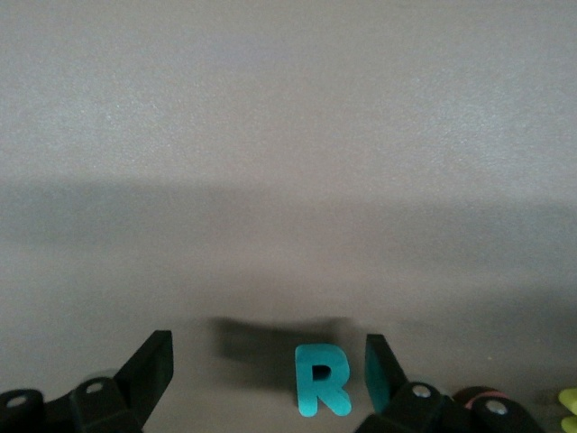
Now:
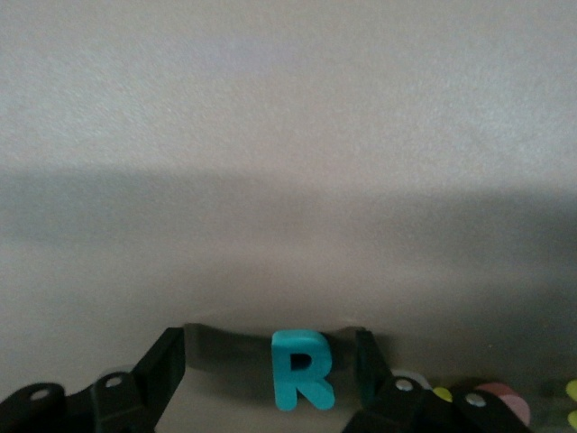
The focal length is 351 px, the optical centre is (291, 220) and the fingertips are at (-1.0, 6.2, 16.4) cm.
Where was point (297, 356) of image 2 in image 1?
[318, 367]
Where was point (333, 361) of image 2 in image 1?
[350, 372]
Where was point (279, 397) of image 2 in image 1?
[302, 404]
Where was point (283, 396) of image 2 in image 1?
[305, 403]
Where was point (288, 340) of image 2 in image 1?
[310, 353]
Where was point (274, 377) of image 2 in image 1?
[298, 385]
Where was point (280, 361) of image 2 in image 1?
[303, 372]
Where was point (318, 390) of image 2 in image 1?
[337, 398]
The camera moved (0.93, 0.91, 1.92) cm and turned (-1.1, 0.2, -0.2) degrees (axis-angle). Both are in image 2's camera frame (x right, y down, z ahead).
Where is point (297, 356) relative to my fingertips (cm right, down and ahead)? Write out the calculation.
Match in image 1: (318, 367)
Lens distortion: small
With the camera's turn undone = (318, 367) rotated by (1.1, -0.2, 0.2) degrees = (316, 359)
Shift in x = 316 - 297 = 19 px
Pixels from centre = 316 - 291 = 25 px
Depth = (focal length * move right - pixels from centre * move ahead) / shift = (351 * 0.93 - 25 * 1.92) / 19 = (326.43 - 48) / 19 = 278.43 / 19 = 14.7 cm
Right of the camera = (x - centre x) * depth / focal length = (297 - 291) * 14.7 / 351 = 0.3 cm
Down from the camera = (y - centre y) * depth / focal length = (356 - 220) * 14.7 / 351 = 5.7 cm
From the fingertips = (right, down, depth) - fingertips = (0.3, 5.7, 14.7) - (-1.0, 6.2, 16.4) = (1.3, -0.5, -1.7) cm
Between the fingers? yes
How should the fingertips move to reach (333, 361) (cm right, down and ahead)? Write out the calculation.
Match in image 1: (350, 372)
Lens distortion: small
With the camera's turn undone = (350, 372) rotated by (1.1, -0.2, 0.2) degrees = (348, 364)
Shift in x = 348 - 333 = 15 px
Pixels from centre = 348 - 291 = 57 px
Depth = (focal length * move right - pixels from centre * move ahead) / shift = (351 * 0.93 - 57 * 1.92) / 15 = (326.43 - 109.44) / 15 = 216.99 / 15 = 14.5 cm
Right of the camera = (x - centre x) * depth / focal length = (333 - 291) * 14.5 / 351 = 1.7 cm
Down from the camera = (y - centre y) * depth / focal length = (361 - 220) * 14.5 / 351 = 5.8 cm
From the fingertips = (right, down, depth) - fingertips = (1.7, 5.8, 14.5) - (-1.0, 6.2, 16.4) = (2.7, -0.4, -1.9) cm
Between the fingers? maybe
